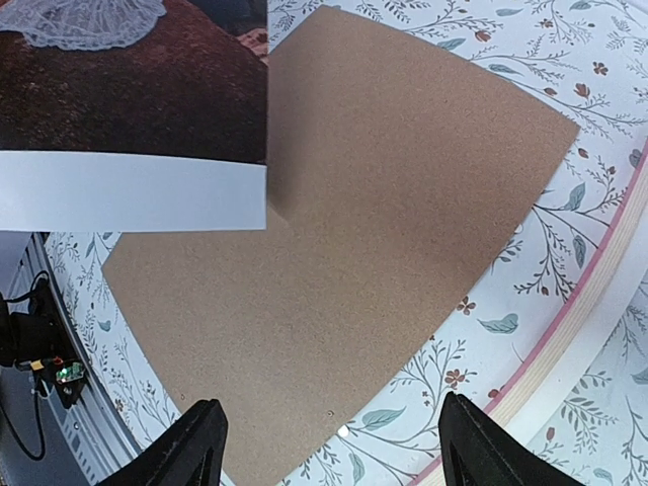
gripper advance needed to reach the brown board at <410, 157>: 19.6 cm
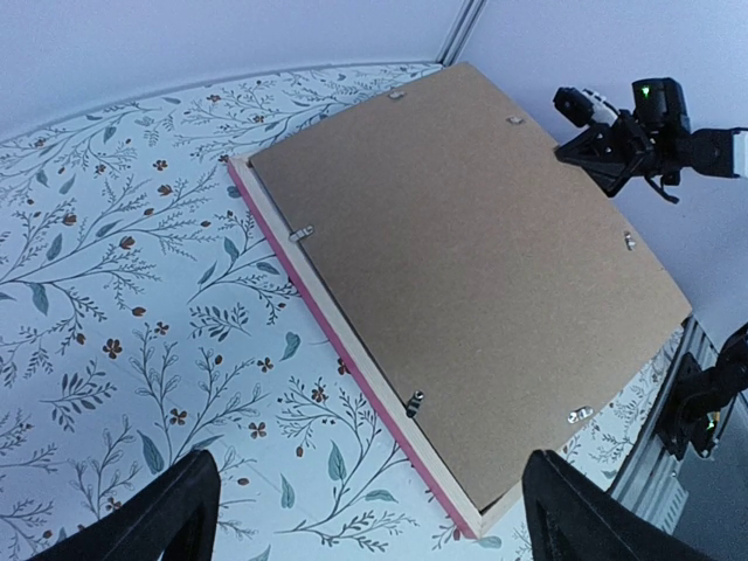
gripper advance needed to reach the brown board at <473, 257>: 26.0 cm
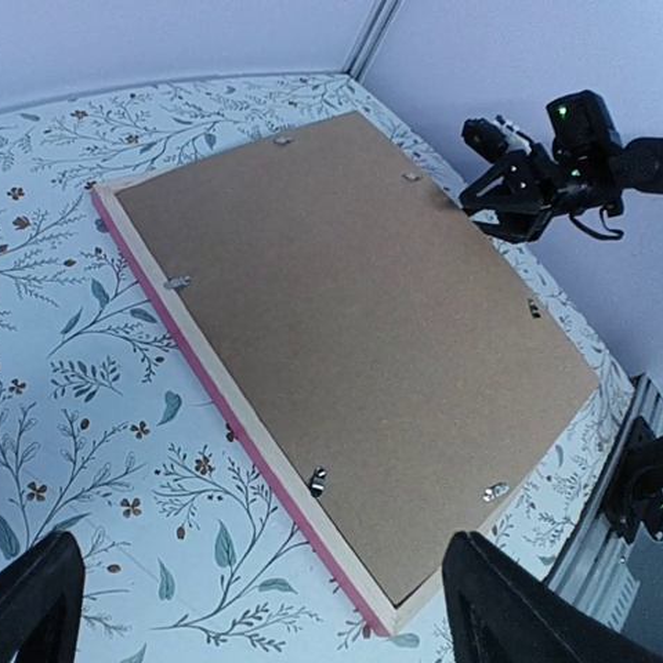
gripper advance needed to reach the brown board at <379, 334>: 27.0 cm
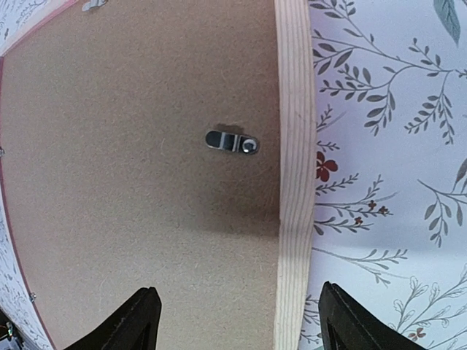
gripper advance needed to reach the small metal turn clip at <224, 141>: 5.0 cm
